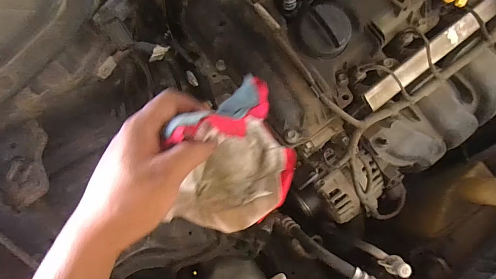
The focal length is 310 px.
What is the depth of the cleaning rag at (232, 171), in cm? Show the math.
Endpoints: (246, 75), (246, 228)
Physical size ≈ 13.4 cm
Size in pixels = 228 − 75 = 153 px
Distance = focal length × physical size / size in pixels = 310 × 13.4 / 153 = 27.2 cm
